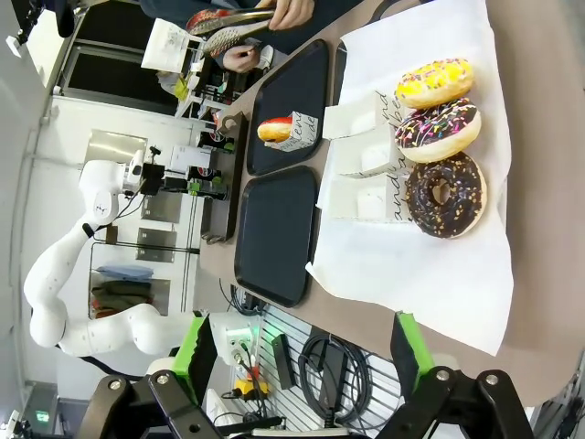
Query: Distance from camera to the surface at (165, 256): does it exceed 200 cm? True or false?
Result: true
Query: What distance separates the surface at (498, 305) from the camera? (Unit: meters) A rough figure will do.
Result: 0.26 m
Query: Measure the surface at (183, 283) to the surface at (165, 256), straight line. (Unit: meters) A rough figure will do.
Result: 0.38 m
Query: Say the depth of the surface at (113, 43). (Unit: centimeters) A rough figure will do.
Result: 313 cm
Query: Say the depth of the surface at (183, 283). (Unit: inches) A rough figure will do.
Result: 145 in
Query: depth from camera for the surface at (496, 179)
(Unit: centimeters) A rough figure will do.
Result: 27 cm
